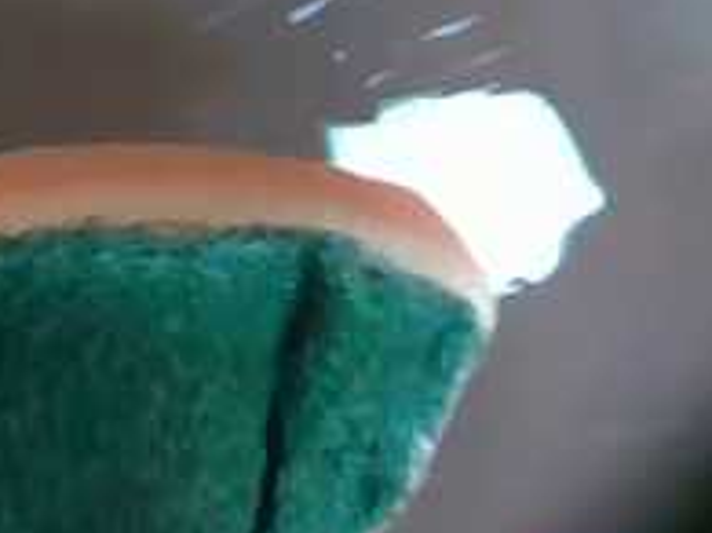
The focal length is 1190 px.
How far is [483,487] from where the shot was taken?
0.569 ft

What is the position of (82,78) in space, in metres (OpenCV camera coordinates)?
(-0.034, -0.023, 0.143)

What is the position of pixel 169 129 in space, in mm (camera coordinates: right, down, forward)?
(-24, -17, 148)

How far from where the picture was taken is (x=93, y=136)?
14.5 centimetres

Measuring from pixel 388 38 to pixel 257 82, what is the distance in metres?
0.017

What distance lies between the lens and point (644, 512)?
0.596 ft

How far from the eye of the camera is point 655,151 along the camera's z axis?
0.552 feet

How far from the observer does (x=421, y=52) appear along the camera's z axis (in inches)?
6.12

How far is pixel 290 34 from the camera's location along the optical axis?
15.0 cm

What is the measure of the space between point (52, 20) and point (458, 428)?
7.8 cm

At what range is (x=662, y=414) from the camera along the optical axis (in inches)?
7.03

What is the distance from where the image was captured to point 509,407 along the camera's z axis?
171mm
